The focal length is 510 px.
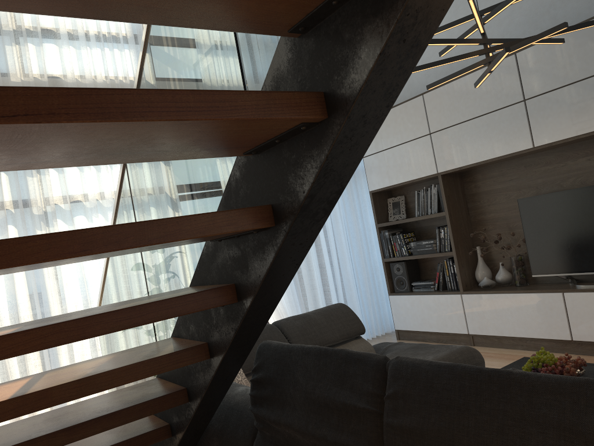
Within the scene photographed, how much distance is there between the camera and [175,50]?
1594 mm

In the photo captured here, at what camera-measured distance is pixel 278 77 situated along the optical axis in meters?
1.08

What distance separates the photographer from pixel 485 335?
15.7 feet

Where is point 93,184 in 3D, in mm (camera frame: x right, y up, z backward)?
(-1779, 332, -4489)

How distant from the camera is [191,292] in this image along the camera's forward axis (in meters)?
1.33

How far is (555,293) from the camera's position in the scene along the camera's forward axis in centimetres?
416

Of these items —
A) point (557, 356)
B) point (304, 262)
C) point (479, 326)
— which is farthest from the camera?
point (304, 262)

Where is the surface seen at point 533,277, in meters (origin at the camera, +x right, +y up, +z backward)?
(2.14, -0.50, -4.66)

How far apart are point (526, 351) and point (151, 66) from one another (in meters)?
4.02

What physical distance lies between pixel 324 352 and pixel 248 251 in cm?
38

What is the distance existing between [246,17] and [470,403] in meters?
0.83

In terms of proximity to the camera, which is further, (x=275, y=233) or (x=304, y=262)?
(x=304, y=262)

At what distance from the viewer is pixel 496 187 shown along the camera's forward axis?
4.85m

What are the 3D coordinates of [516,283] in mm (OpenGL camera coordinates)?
(1987, -543, -4655)

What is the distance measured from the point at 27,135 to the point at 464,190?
192 inches

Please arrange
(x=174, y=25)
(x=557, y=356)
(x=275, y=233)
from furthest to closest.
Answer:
(x=557, y=356) → (x=275, y=233) → (x=174, y=25)

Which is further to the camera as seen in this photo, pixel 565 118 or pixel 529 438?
pixel 565 118

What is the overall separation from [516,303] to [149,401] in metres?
3.65

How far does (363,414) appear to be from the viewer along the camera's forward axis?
4.07ft

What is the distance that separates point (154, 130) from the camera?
831mm

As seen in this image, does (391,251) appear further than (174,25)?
Yes

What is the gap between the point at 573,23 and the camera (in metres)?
4.11

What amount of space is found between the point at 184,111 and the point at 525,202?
168 inches
